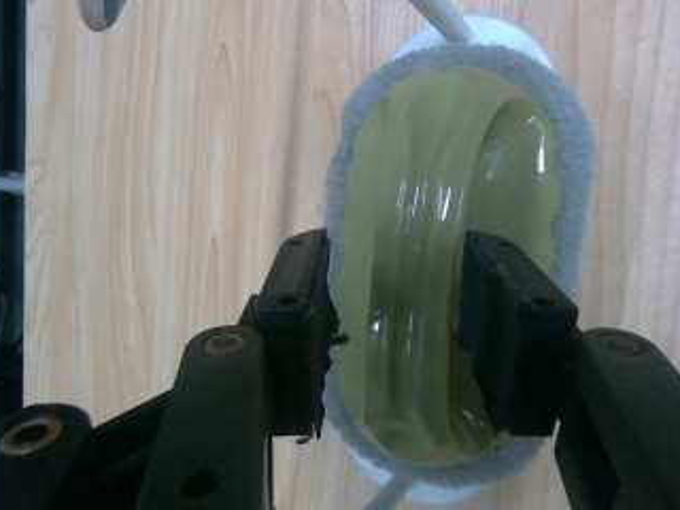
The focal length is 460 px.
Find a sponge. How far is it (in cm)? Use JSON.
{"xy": [440, 171], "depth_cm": 10.0}
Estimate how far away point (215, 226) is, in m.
0.238
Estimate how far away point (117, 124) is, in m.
0.271
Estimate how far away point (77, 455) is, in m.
0.053
